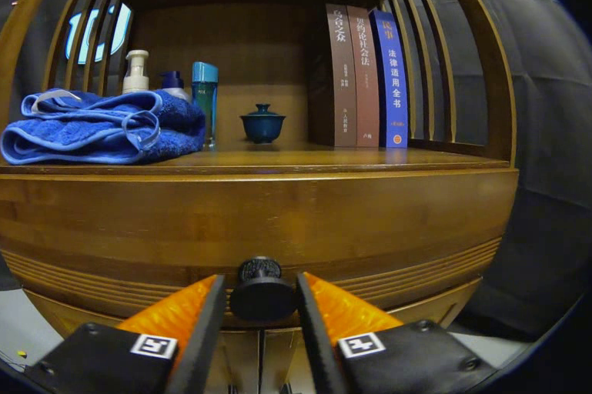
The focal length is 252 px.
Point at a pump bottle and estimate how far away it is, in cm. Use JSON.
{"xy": [136, 70], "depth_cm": 33.5}
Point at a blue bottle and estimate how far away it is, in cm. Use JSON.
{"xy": [205, 102], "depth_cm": 34.5}
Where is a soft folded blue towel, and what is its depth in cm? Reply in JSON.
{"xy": [101, 128], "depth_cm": 15.2}
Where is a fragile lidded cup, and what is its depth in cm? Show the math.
Location: (264, 122)
Opposite edges: (246, 113), (278, 137)
Size in the image = sqrt((278 - 246)**2 + (137 - 113)**2) = 40 px
True size ~ 6.3 cm
Depth = focal length * true size / size in the image = 252 * 6.3 / 40 = 39.7 cm
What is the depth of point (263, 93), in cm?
47.3
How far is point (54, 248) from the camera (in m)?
0.14
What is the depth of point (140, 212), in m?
0.14
